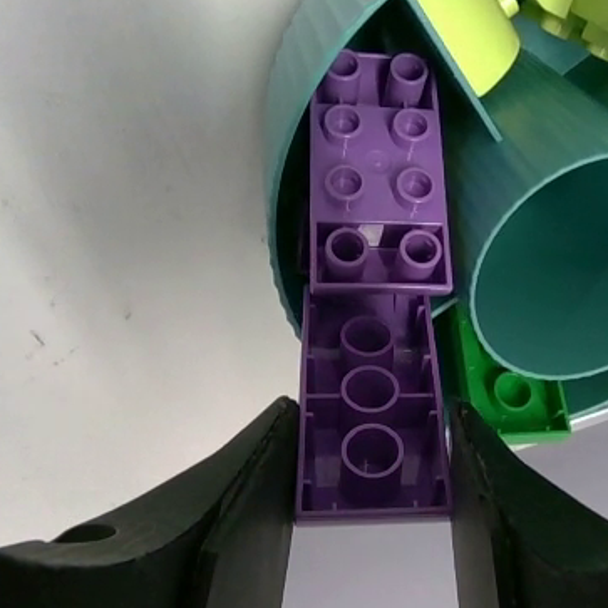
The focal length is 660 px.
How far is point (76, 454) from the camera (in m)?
0.310
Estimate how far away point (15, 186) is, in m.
0.230
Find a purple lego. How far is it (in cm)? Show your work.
Position in the image: (379, 211)
Endpoints: (310, 172), (443, 172)
Size in the image = 443 − 310 = 133 px
Actual size ≈ 3.1 cm
Depth = focal length × actual size ÷ size in the image = 660 × 3.1 ÷ 133 = 15.4 cm
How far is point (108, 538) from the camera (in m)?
0.071
